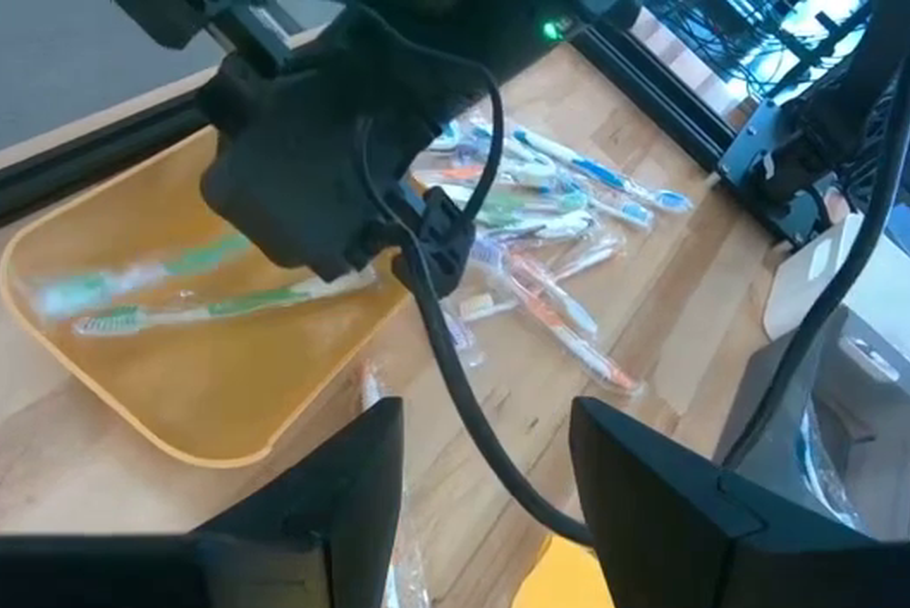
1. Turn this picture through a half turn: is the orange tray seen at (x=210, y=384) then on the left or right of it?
right
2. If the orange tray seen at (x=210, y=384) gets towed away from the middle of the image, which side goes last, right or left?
right
